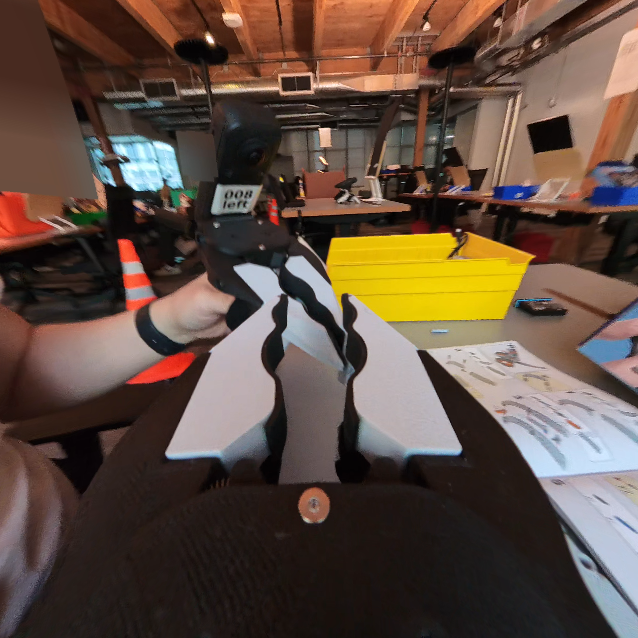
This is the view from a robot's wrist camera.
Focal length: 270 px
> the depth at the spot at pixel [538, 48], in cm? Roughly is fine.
Roughly 411 cm.
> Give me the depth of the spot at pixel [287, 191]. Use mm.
Roughly 2923 mm.
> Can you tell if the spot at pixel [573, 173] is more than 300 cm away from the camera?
No.
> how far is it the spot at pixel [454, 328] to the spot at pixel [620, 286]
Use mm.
Roughly 395 mm.
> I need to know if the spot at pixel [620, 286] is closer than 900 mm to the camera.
Yes.
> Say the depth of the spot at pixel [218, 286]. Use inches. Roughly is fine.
Roughly 7 in.
